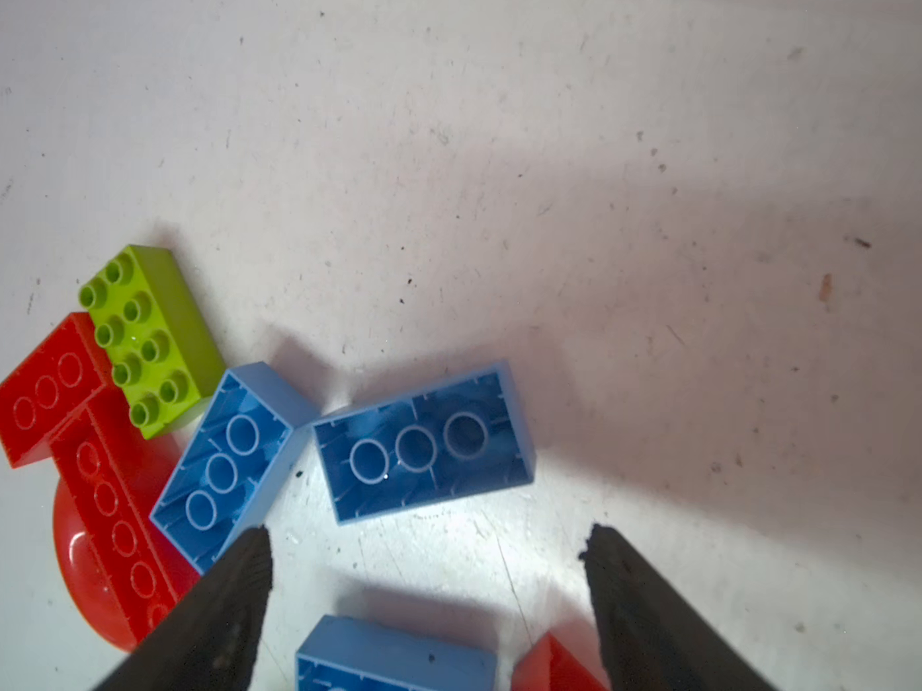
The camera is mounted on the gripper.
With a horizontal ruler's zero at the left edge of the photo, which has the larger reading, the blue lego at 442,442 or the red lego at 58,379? the blue lego
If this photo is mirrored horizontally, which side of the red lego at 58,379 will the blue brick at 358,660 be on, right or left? left
